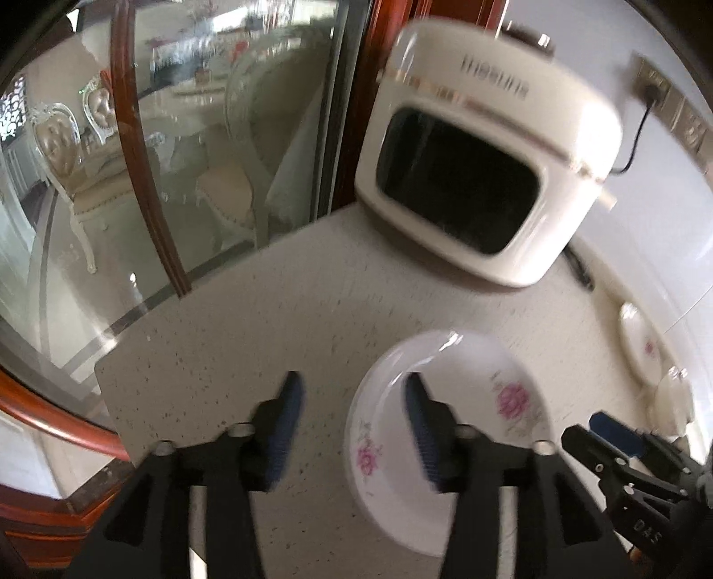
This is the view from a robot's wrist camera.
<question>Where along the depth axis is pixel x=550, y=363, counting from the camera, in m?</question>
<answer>0.239 metres</answer>
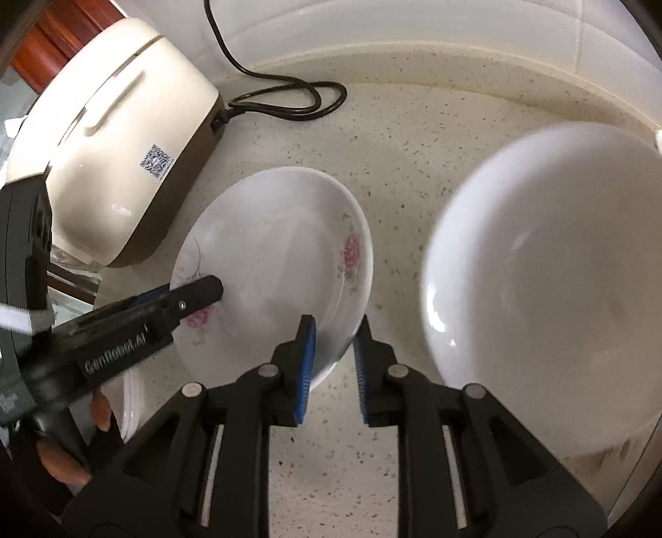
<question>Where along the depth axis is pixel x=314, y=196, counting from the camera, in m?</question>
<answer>0.162 metres</answer>
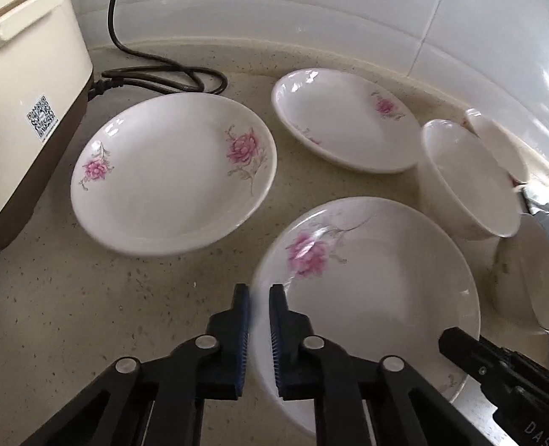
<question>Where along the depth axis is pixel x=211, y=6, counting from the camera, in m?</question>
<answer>0.207 metres</answer>
